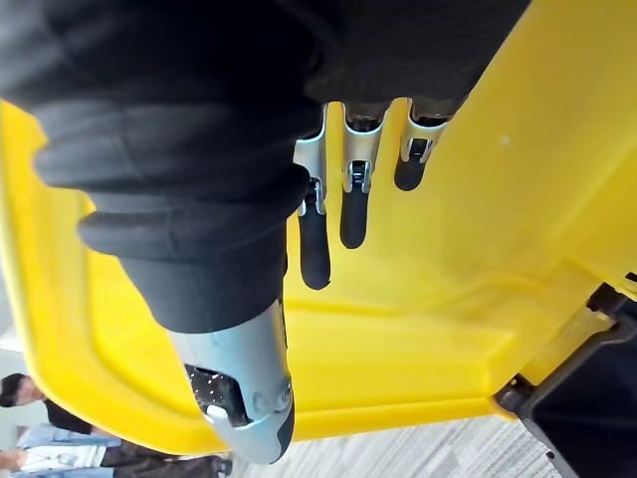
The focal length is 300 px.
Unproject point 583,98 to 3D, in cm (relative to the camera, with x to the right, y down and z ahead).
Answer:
(16.6, -9.3, 17.9)

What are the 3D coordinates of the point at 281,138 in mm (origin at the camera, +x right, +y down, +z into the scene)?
(-5, -19, 52)

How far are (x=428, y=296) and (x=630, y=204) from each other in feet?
0.517

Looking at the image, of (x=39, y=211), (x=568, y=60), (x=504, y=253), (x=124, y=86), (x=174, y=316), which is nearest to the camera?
(x=124, y=86)

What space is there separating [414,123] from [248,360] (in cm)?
11.3

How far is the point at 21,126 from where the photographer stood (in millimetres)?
105

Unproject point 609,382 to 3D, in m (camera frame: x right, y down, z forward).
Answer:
(0.251, 0.111, 0.246)

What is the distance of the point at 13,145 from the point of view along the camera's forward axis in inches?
4.18

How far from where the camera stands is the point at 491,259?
0.223m

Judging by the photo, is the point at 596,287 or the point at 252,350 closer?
the point at 252,350

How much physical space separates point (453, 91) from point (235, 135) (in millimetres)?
62

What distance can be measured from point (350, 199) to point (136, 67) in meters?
0.120

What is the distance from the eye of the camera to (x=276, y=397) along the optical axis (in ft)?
0.245

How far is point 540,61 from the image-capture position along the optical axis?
0.156m

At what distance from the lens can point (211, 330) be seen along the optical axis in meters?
0.061

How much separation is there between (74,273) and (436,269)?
20.6 cm

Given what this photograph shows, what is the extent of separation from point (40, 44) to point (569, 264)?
0.313 m

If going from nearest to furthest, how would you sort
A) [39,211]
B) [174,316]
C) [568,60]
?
1. [174,316]
2. [39,211]
3. [568,60]

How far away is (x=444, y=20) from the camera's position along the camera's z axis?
0.054m

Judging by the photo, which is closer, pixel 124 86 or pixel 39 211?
pixel 124 86

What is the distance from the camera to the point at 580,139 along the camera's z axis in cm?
20.1

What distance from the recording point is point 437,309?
0.223 meters

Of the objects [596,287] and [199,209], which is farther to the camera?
[596,287]
